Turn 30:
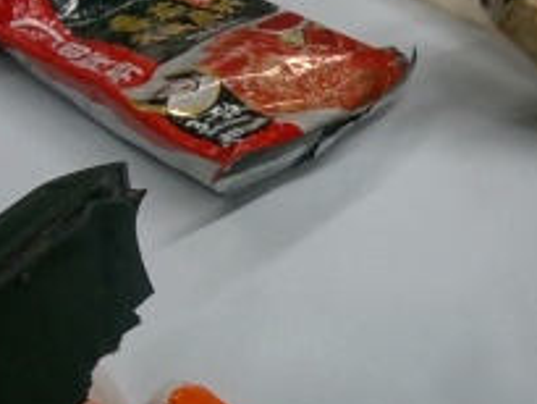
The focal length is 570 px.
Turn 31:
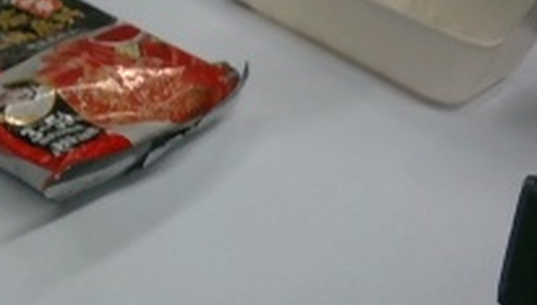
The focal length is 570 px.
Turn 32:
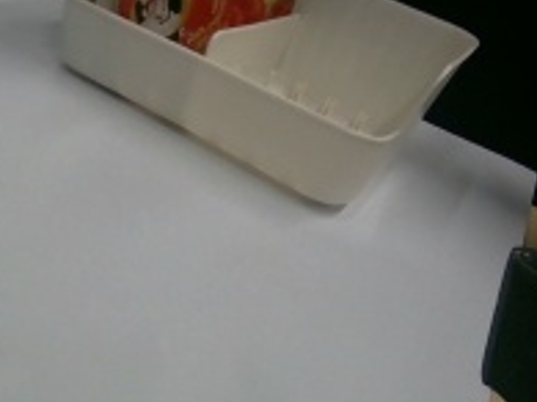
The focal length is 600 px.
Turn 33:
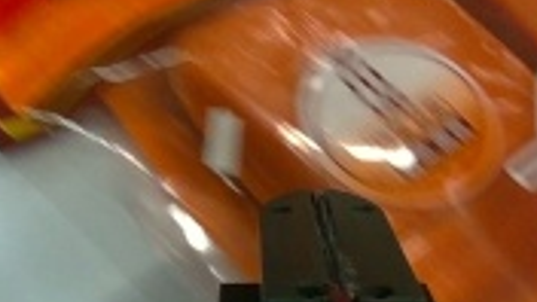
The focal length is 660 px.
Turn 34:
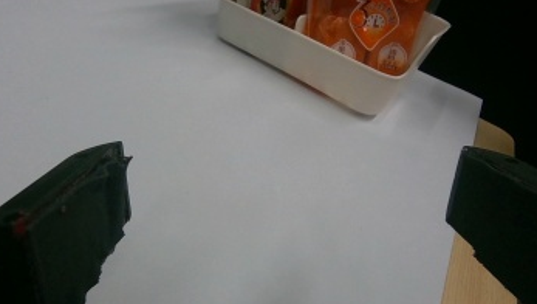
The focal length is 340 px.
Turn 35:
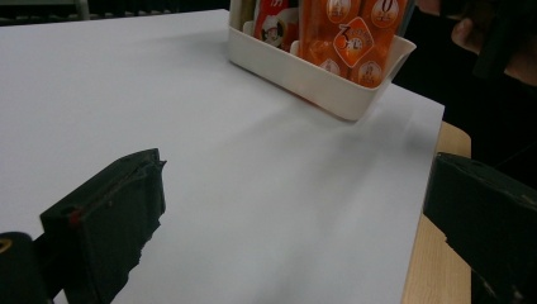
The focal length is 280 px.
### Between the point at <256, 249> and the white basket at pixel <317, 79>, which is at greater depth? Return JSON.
{"estimate": "white basket at pixel <317, 79>"}

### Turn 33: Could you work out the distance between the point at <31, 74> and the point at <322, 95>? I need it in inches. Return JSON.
{"estimate_in": 2.2}

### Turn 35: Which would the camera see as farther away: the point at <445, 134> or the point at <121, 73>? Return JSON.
{"estimate": "point at <445, 134>"}

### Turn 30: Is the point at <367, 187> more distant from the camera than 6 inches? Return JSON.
{"estimate": true}

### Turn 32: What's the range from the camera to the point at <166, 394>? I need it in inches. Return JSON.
{"estimate_in": 8.0}

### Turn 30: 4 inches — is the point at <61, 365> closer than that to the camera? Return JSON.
{"estimate": true}

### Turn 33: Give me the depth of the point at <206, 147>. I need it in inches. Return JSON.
{"estimate_in": 4.5}

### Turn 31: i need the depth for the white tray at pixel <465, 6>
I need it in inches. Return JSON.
{"estimate_in": 19.4}

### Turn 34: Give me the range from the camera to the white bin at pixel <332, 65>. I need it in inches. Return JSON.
{"estimate_in": 12.9}

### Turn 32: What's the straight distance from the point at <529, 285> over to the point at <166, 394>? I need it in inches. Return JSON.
{"estimate_in": 5.8}

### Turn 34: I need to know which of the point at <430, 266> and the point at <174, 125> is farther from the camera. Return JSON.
{"estimate": "point at <174, 125>"}

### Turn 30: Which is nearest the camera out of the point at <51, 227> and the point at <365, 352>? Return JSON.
{"estimate": "point at <51, 227>"}

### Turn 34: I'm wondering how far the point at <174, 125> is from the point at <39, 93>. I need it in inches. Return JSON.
{"estimate_in": 3.9}

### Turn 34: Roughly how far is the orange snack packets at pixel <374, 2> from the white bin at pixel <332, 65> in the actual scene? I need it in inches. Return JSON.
{"estimate_in": 2.7}

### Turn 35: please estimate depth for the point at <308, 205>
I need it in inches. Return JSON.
{"estimate_in": 8.8}

